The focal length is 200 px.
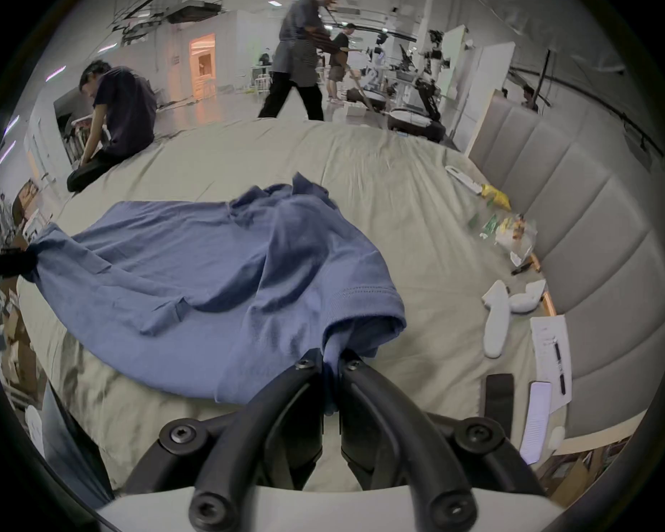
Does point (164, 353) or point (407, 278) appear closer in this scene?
point (164, 353)

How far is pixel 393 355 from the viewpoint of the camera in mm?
235

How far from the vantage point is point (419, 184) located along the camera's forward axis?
47.3cm

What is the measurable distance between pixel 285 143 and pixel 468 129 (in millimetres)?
2739

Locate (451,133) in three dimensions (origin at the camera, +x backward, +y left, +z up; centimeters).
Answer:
(-241.5, -188.2, 208.6)

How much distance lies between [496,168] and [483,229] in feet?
1.279

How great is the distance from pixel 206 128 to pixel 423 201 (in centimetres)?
92.3

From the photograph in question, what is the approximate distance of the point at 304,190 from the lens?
32.8 centimetres

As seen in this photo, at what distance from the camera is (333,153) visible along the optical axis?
0.522 metres

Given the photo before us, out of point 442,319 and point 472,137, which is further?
point 472,137

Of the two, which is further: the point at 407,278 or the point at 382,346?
the point at 407,278

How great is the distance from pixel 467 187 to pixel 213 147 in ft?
2.690

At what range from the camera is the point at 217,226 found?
0.296 metres

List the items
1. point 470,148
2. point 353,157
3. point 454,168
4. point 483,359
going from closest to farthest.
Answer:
point 483,359
point 353,157
point 454,168
point 470,148

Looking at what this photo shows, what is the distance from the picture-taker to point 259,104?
9.757 feet

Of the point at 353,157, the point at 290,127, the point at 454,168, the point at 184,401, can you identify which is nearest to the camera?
the point at 184,401

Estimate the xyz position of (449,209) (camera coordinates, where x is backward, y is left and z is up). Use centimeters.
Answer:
(-42.2, -27.7, 13.3)

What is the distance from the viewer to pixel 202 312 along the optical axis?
0.720ft

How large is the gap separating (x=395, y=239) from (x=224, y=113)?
13.305 feet

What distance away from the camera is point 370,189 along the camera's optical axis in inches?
16.81

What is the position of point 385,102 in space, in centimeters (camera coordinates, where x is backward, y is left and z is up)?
(-279.3, -94.6, 290.6)

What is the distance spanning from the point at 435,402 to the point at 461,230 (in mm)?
347

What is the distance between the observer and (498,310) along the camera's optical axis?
0.254m
